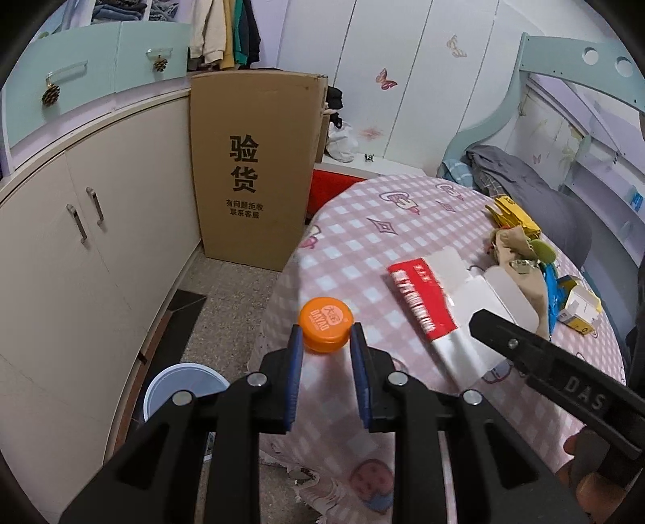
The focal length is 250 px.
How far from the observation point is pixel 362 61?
38.32 inches

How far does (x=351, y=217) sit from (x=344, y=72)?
1.289 m

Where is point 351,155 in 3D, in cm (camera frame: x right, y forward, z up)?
(14.3, 118.8, 58.8)

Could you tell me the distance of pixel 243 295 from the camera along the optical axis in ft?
3.228

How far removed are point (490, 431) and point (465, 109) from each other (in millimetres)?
1629

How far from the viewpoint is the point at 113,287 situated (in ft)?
1.628

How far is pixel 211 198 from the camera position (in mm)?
866

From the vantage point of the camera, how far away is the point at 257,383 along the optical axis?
0.072 m

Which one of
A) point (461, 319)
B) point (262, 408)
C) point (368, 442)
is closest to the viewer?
point (262, 408)

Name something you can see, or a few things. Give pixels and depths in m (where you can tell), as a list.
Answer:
- tall cardboard box (254, 169): 0.782 m
- white bin (182, 387)
- orange bottle cap (325, 323): 0.120 m

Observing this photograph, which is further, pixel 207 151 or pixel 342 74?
pixel 342 74

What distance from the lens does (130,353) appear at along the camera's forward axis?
1.928ft

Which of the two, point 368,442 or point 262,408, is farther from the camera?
point 368,442

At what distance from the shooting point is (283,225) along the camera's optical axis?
3.099 ft

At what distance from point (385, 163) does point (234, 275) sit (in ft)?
3.331

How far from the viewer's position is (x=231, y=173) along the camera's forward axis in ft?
2.596

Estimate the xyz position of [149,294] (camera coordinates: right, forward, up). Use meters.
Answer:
(-0.598, 0.697, -0.087)

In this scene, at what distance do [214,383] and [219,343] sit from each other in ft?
0.992
